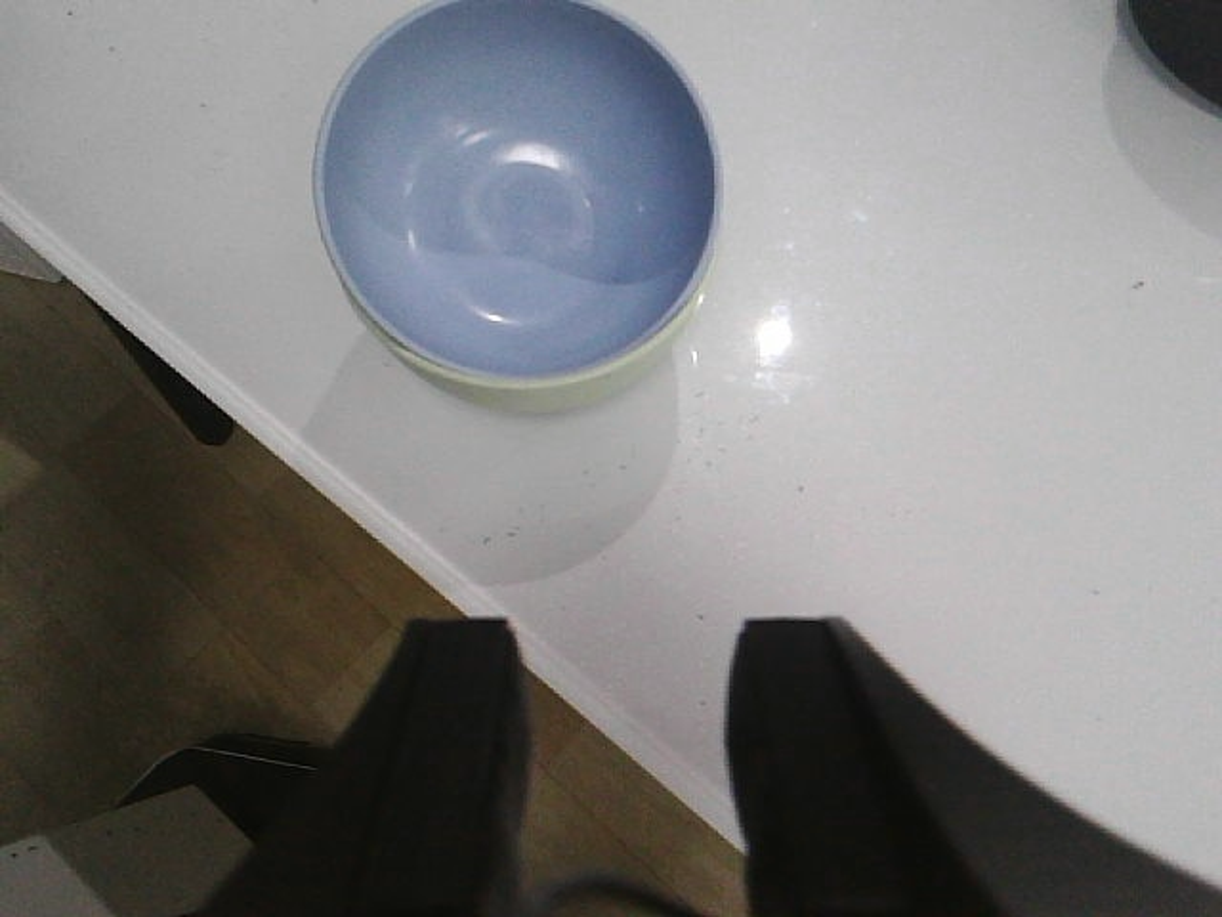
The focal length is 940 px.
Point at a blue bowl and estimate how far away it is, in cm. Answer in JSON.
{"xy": [516, 163], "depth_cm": 36.8}
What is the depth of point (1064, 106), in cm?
42.7
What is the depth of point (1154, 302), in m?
0.38
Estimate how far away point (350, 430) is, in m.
0.36
